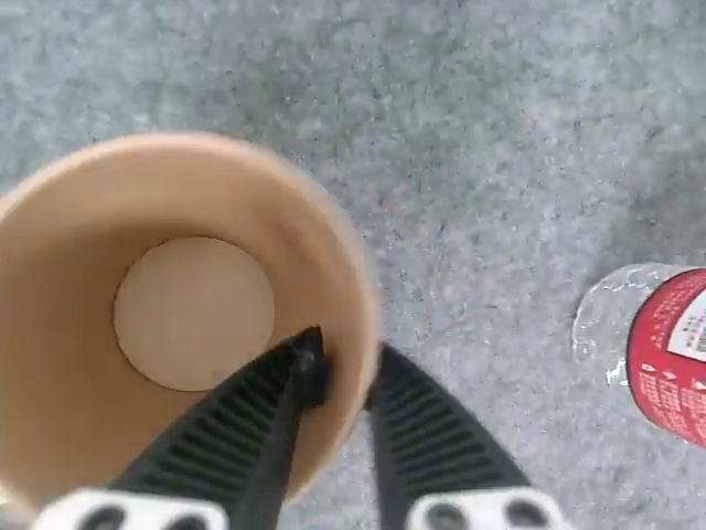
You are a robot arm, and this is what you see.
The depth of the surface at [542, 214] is 0.21 metres.
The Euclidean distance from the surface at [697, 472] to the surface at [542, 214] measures 0.15 metres.
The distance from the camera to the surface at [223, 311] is 0.17 metres.
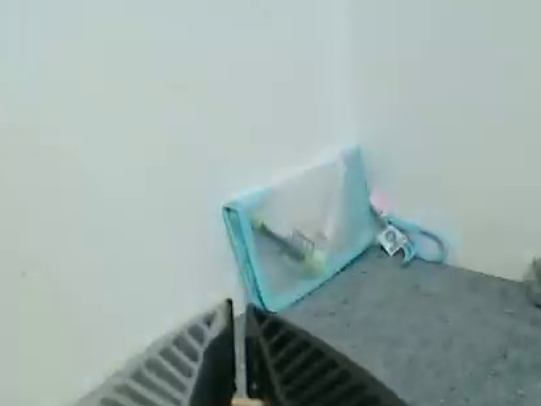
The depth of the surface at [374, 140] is 0.71 metres.
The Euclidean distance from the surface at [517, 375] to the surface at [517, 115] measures 0.24 metres.
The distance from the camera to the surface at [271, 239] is 0.65 metres.
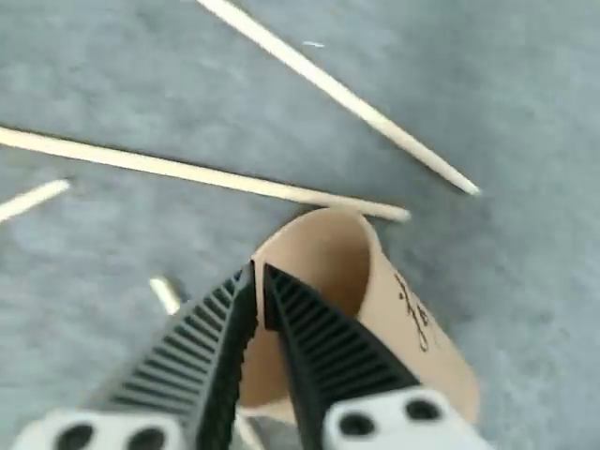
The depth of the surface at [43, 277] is 0.17 metres.
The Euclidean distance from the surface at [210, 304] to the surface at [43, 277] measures 0.10 metres.
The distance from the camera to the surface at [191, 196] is 0.17 metres.
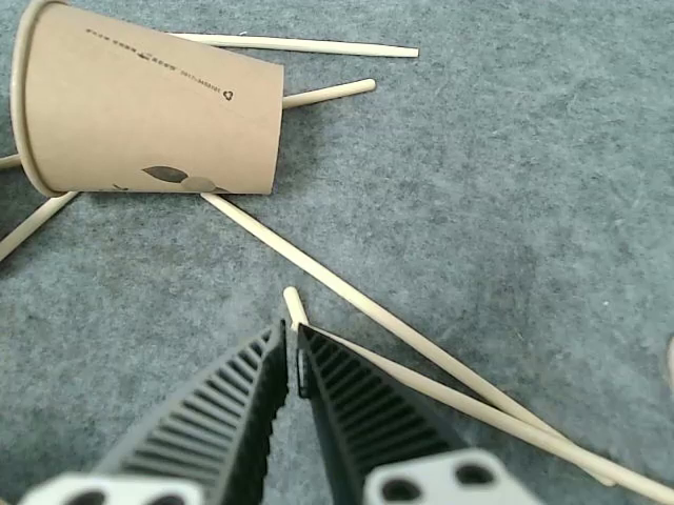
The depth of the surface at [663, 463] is 0.17 metres.
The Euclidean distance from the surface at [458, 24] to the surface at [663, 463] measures 0.20 metres.
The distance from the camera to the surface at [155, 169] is 0.17 metres.
